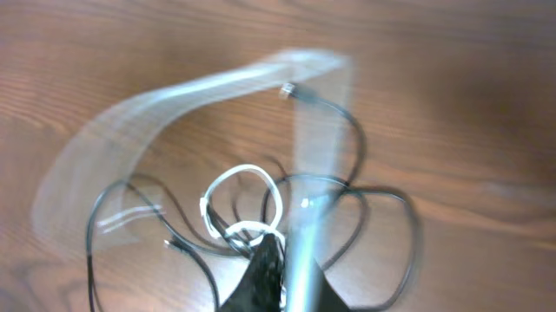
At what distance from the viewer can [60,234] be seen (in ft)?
1.346

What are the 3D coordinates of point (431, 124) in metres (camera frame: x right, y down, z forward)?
(0.165, -0.032, 0.296)

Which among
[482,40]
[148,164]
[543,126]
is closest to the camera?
[543,126]

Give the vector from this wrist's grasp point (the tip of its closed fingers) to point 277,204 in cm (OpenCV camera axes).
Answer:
(0.3, 2.3, 23.4)

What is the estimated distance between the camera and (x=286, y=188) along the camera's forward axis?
32.9cm

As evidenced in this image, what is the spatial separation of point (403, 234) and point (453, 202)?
2.31 inches

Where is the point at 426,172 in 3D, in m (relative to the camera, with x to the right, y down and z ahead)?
(0.156, 0.019, 0.291)

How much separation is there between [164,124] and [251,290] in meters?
0.365

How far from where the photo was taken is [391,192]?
0.297 metres

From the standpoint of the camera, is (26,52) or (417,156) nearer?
(417,156)

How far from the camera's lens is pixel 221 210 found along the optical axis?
13.63 inches

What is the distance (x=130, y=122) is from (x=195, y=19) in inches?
6.88

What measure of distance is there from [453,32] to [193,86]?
31.9 centimetres

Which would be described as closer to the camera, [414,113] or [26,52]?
[414,113]

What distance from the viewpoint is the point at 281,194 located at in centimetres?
32.9

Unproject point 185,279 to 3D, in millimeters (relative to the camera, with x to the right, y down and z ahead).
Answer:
(-111, 154, 346)

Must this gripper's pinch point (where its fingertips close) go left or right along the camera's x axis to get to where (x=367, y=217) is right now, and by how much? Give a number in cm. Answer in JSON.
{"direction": "right", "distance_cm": 9.9}

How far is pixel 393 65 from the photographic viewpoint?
1.035ft

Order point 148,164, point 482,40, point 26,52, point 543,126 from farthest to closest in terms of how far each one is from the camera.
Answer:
point 26,52 → point 148,164 → point 482,40 → point 543,126

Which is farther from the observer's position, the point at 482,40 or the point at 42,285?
the point at 42,285

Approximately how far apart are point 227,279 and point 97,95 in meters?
0.337

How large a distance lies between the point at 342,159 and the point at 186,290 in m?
0.247

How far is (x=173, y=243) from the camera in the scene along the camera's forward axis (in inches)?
14.09

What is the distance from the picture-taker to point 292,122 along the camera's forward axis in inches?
13.32

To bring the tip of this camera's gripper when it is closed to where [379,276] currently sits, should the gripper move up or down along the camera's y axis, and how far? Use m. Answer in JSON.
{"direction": "down", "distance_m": 0.091}

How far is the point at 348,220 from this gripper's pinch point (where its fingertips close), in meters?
0.227

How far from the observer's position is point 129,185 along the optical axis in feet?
1.278
